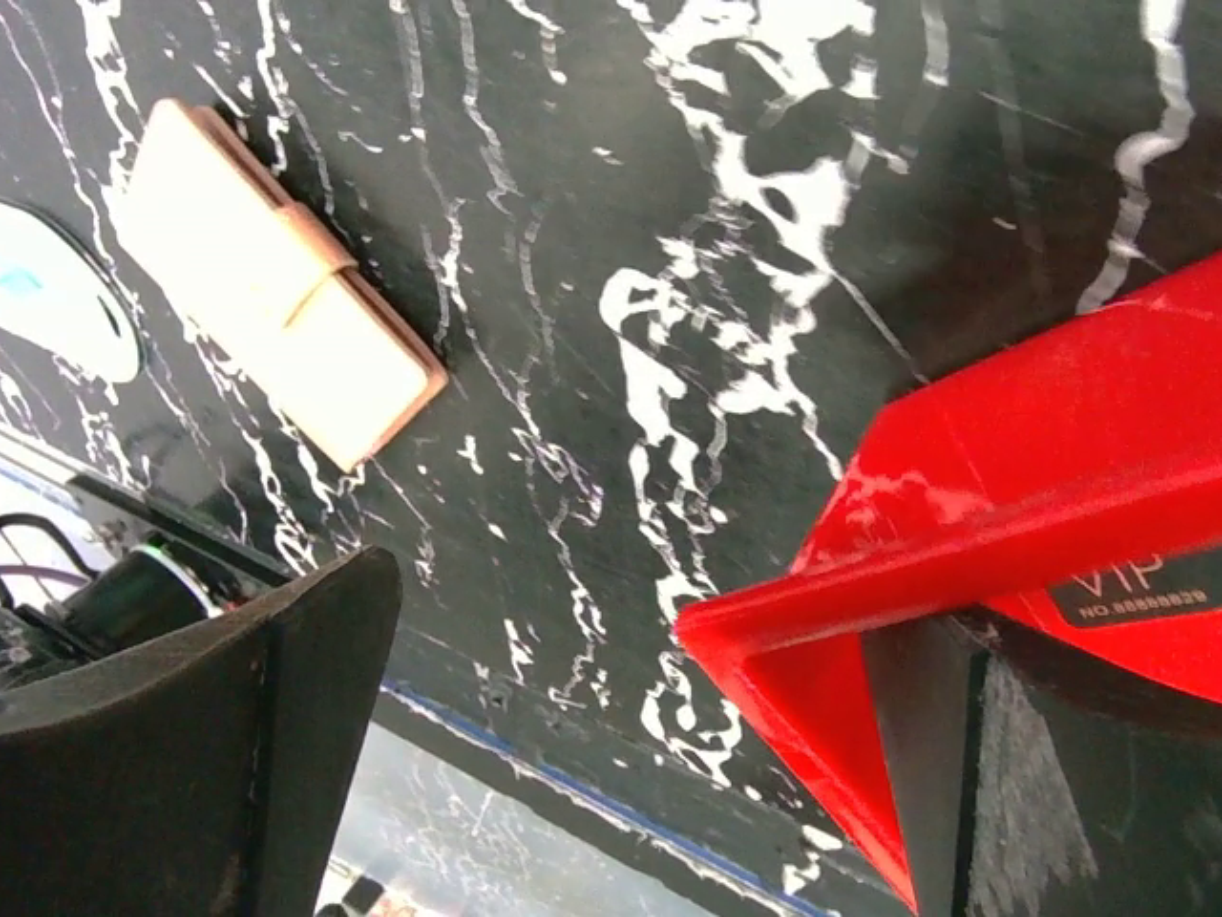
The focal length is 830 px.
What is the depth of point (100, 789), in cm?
7.0
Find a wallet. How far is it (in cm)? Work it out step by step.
Pixel: (249, 266)
Edge pixels: (138, 151), (401, 425)
Span in pixels = √((401 − 138)² + (425 − 151)²) = 380 px
Real span ≈ 10.7 cm
Depth = focal length × real span ÷ span in pixels = 830 × 10.7 ÷ 380 = 23.4 cm
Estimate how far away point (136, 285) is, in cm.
32.2
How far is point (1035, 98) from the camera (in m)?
0.137
